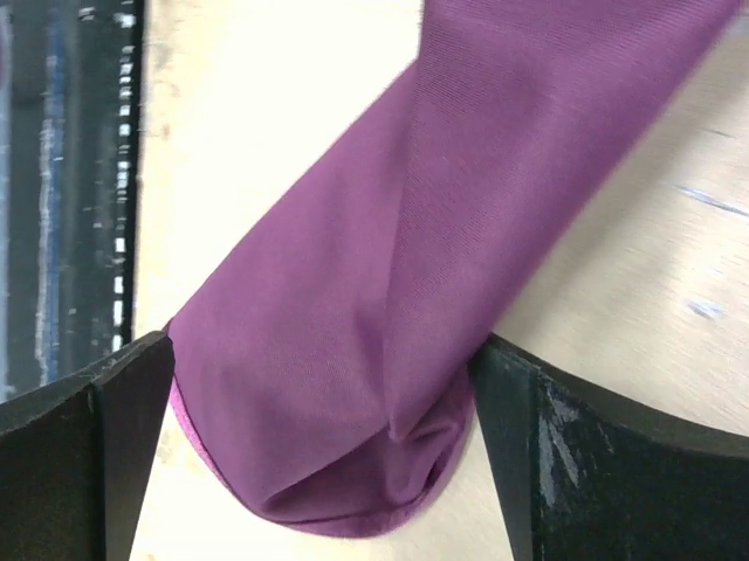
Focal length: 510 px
gripper approach offset of the cloth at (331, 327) (inches) = 0.3
